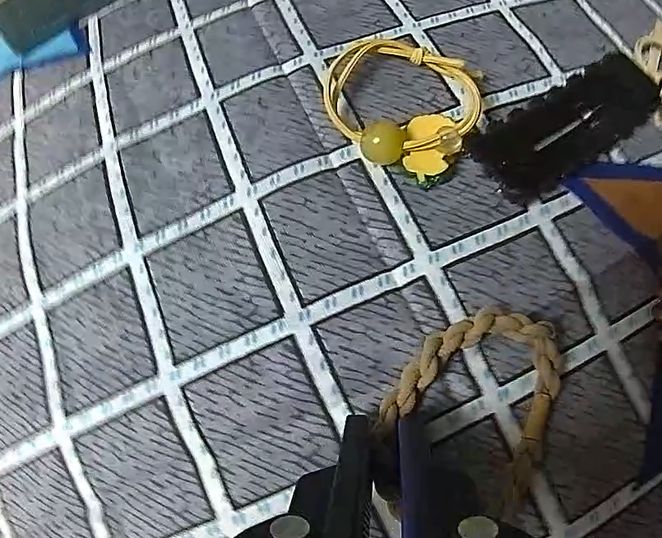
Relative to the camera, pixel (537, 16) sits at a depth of 0.178 metres.
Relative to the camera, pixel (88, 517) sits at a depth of 0.126 metres.
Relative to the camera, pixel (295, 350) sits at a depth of 0.138 metres.
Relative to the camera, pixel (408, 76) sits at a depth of 0.168 metres.
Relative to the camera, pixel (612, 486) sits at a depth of 0.118 metres.
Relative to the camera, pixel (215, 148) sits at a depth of 0.163 metres.
